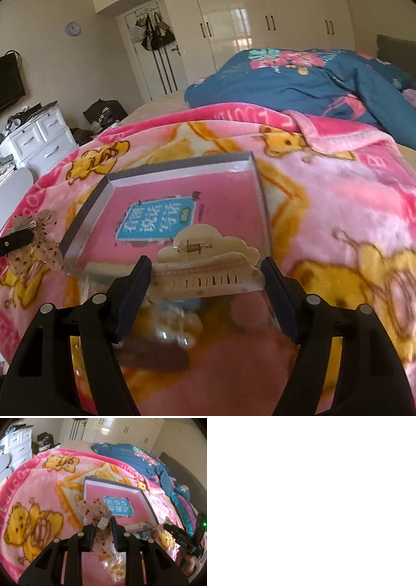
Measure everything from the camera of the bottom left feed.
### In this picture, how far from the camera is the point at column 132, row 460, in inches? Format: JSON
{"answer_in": 20.7}

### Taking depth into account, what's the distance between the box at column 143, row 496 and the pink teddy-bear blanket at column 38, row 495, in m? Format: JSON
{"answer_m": 0.467}

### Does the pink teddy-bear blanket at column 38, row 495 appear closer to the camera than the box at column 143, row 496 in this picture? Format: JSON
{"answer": true}

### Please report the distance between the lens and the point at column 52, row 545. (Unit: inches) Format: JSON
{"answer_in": 2.1}

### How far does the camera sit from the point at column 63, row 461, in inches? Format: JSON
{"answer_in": 14.6}

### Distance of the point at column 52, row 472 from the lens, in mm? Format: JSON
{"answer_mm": 292}

